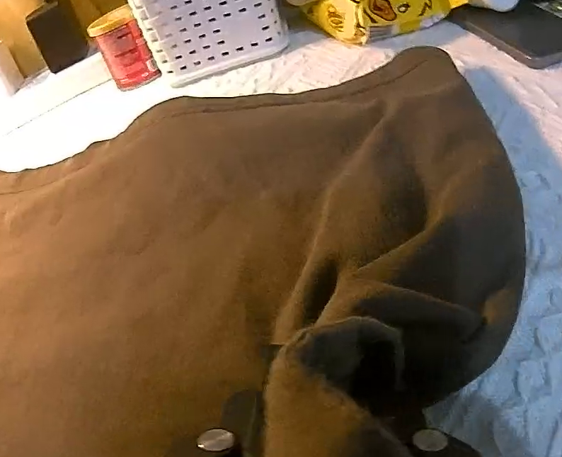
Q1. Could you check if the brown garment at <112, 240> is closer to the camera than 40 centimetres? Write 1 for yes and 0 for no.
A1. 1

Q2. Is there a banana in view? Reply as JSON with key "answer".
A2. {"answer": "no"}

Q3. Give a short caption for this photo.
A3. Gripper at a rumpled fabric item

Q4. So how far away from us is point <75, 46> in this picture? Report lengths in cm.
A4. 35.2 centimetres

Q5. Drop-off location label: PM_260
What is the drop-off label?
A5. PM_260

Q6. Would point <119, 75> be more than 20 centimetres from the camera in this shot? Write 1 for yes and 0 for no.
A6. 1

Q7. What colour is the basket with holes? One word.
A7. White

